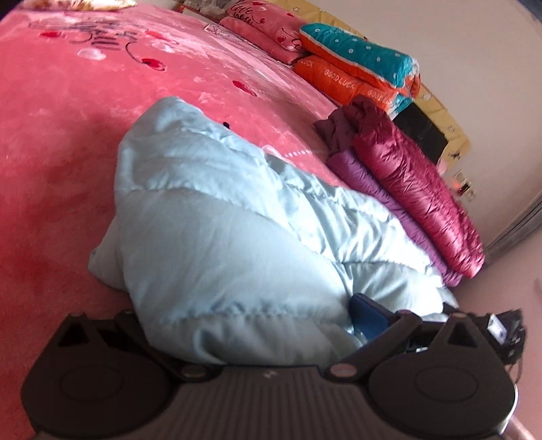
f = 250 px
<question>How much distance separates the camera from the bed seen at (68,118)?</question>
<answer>about 13.5 centimeters</answer>
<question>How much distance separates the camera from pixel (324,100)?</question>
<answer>about 101.9 centimeters</answer>
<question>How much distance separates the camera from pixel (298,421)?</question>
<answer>about 4.3 centimeters</answer>
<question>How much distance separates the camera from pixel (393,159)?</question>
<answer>about 37.5 centimeters</answer>
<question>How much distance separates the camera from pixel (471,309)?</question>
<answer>about 126.2 centimeters</answer>
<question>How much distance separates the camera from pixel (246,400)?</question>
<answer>about 5.0 centimeters</answer>
